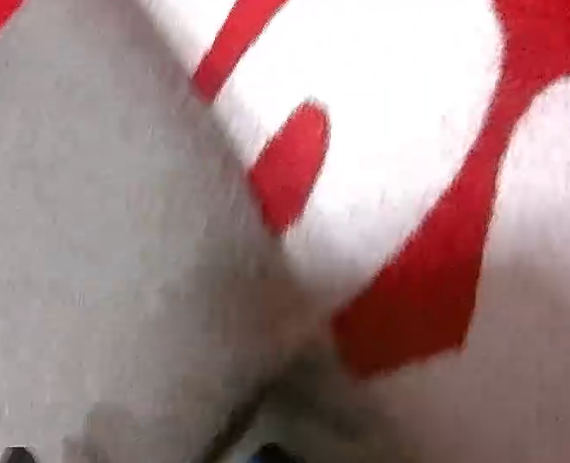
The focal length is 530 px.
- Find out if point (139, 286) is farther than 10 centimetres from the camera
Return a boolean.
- True
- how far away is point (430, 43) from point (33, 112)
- Approx. 12.9 centimetres.
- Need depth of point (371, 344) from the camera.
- Approx. 11.5 centimetres.
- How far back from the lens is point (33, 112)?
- Approx. 16.4 centimetres.
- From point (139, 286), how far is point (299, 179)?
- Approx. 5.2 centimetres.
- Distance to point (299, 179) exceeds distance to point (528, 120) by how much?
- Approx. 2.0 centimetres.
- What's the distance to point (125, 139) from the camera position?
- Approx. 14.6 centimetres.
